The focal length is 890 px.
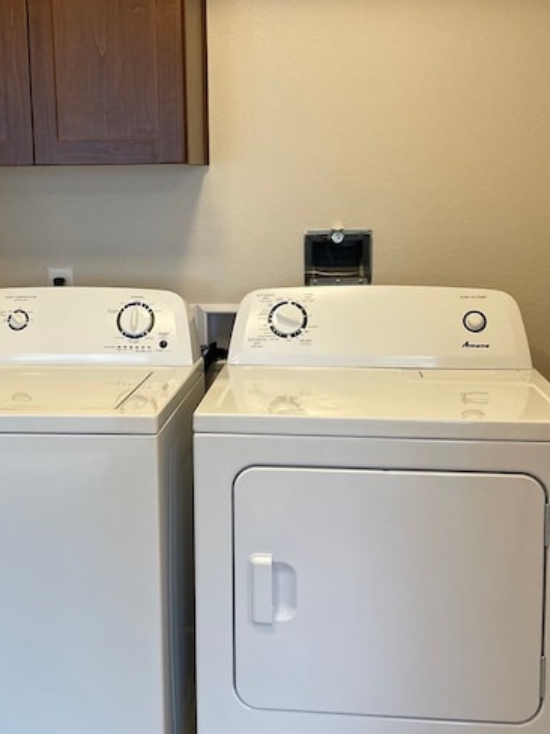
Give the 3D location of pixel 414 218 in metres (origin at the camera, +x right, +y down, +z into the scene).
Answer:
(0.37, -0.40, 2.38)

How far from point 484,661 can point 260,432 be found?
59 centimetres

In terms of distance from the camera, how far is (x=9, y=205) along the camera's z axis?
8.07 feet

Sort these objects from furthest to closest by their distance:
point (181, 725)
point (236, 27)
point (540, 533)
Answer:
point (236, 27) → point (181, 725) → point (540, 533)

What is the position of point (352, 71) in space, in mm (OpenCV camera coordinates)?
(204, -782, 2324)

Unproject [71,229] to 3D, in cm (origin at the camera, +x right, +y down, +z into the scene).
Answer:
(-58, -39, 246)

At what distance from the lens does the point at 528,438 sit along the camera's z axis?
63.6 inches

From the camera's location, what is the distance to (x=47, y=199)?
8.05ft

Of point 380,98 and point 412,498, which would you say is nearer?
point 412,498

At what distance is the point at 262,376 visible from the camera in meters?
2.02

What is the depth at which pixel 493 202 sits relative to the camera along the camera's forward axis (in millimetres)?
2362

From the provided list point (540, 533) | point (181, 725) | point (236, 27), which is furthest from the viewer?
point (236, 27)

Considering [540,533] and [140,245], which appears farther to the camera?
[140,245]

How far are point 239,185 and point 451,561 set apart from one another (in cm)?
120

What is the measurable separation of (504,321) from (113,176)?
1.12 meters

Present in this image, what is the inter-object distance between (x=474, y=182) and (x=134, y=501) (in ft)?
4.19

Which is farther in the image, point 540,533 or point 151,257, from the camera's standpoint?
point 151,257

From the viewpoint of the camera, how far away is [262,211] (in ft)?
7.91

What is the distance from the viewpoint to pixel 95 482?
1.68 m

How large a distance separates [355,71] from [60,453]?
4.27 feet

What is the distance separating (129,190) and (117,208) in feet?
0.20

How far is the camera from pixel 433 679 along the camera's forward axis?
5.60 ft

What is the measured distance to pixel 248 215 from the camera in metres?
2.42
